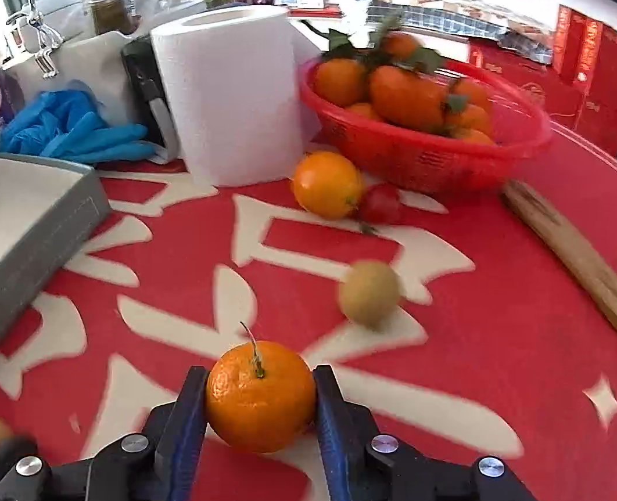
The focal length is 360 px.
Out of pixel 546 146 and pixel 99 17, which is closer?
pixel 546 146

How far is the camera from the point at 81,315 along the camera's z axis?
0.481 feet

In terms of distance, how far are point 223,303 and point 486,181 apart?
154mm

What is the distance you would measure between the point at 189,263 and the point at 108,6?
0.649 ft

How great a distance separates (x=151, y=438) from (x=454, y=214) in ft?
0.595

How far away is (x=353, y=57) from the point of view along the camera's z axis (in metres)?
0.200

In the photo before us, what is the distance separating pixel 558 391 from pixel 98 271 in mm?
230

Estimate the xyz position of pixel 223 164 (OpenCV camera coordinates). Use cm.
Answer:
(-4.8, -5.1, 20.0)

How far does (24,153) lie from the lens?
0.218 meters

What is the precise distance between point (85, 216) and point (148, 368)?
0.105 metres

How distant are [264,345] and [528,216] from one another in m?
0.170

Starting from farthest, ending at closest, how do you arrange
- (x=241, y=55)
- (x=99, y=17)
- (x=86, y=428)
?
1. (x=99, y=17)
2. (x=241, y=55)
3. (x=86, y=428)

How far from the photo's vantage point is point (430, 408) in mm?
119

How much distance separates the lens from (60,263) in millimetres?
166

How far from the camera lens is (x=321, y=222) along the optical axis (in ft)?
0.612

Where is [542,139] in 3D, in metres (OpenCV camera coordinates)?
(0.132, -0.064, 0.162)

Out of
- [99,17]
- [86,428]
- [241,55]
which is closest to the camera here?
[86,428]

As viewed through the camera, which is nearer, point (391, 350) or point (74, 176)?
point (391, 350)

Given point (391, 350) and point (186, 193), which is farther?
point (186, 193)

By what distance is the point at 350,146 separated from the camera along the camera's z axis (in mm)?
191

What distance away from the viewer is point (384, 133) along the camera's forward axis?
0.156 meters

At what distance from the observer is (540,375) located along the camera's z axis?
12.4 centimetres

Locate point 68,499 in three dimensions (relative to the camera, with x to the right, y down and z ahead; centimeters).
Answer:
(-5.1, 5.4, 5.1)
